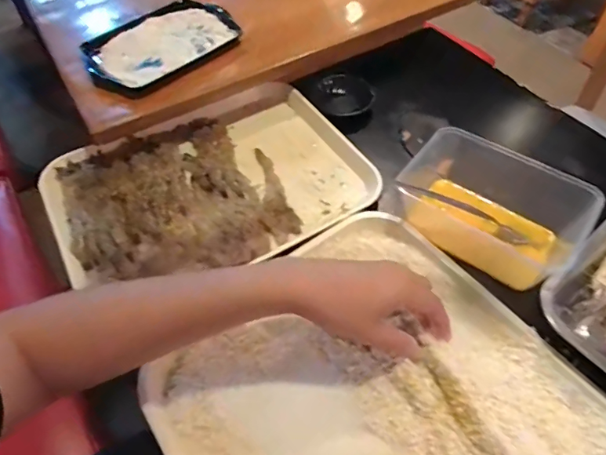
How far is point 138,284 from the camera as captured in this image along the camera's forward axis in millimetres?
350

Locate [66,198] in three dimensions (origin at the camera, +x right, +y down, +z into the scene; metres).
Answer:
(-0.280, -0.035, 0.531)

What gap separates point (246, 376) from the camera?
1.341 ft

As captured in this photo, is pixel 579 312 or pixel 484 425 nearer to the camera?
pixel 484 425

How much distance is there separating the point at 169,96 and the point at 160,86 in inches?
0.76

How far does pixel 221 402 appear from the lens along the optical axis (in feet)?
1.282

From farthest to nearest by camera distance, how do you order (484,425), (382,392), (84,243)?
(84,243), (382,392), (484,425)

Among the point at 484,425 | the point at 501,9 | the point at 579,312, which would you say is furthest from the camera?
the point at 501,9

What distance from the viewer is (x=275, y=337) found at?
0.422 m

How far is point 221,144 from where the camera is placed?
0.577 m

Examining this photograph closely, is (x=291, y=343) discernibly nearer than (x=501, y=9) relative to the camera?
Yes

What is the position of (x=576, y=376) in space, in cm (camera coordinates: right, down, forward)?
(23.1, 12.5, 38.6)

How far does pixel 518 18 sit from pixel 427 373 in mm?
2418

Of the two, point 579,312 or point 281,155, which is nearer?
point 579,312

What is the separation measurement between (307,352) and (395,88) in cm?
40.5

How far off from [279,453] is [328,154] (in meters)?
0.342

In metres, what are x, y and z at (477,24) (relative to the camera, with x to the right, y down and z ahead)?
(0.868, -1.012, 2.202)

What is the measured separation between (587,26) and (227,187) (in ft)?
7.699

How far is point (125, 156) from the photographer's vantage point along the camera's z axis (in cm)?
55.9

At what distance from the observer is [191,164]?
56.1 centimetres

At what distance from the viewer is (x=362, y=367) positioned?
0.398 meters

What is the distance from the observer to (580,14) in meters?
2.110

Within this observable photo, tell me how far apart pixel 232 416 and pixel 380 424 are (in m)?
0.123
